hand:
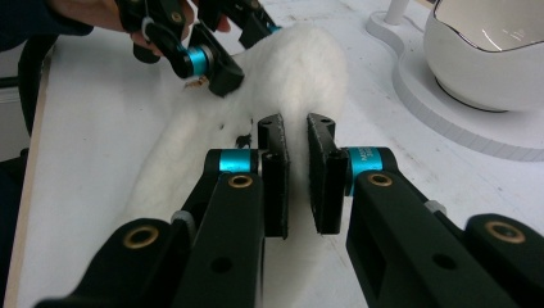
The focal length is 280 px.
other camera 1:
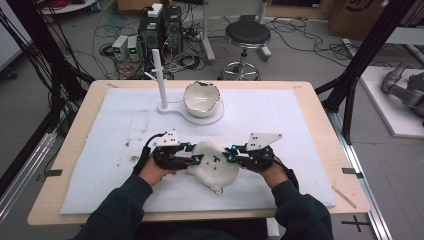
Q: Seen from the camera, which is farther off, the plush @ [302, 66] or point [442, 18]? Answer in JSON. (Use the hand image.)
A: {"estimate": "point [442, 18]"}
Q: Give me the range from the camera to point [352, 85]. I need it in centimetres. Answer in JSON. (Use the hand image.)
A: {"estimate_cm": 27.9}
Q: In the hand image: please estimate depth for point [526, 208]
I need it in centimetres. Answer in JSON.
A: {"estimate_cm": 19.3}
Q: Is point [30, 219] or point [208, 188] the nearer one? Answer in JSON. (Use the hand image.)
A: {"estimate": "point [208, 188]"}
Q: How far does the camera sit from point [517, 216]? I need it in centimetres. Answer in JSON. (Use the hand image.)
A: {"estimate_cm": 18.8}
